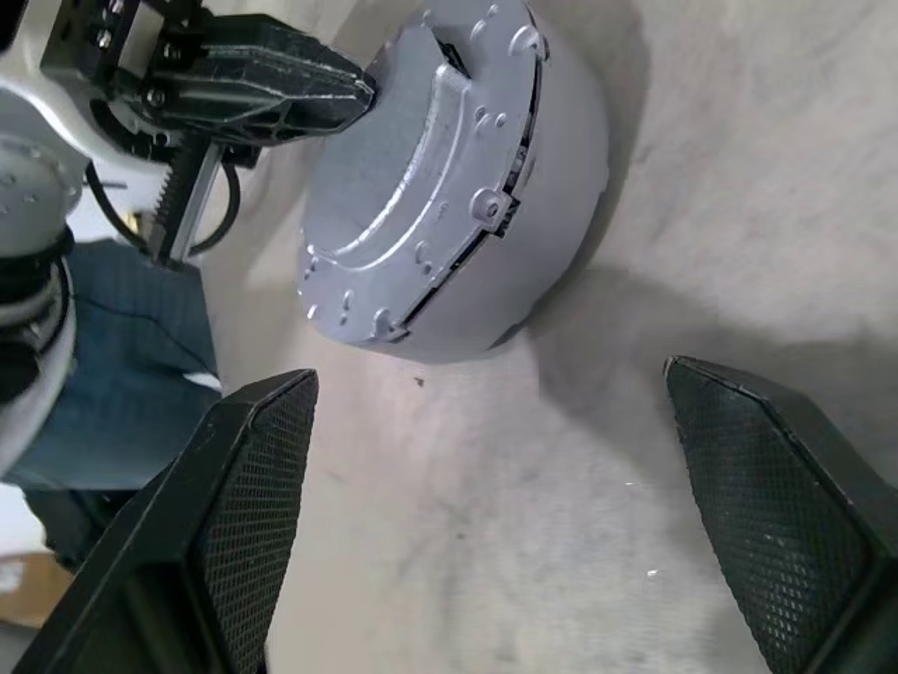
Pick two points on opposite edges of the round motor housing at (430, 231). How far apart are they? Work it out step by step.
Physical span ≈ 7.6 cm
Edges: (360, 347), (552, 31)
Span in pixels = √((552 - 360)² + (347 - 31)²) = 370 px
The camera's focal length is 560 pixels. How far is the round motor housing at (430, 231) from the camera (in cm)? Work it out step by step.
Distance = focal length × physical span / span in pixels = 560 × 7.6 / 370 = 11.5 cm
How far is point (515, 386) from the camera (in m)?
0.130
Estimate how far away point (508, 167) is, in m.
0.101
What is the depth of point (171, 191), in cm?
18.1
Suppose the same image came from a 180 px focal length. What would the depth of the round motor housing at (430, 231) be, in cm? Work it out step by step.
Distance = focal length × physical span / span in pixels = 180 × 7.6 / 370 = 3.7 cm
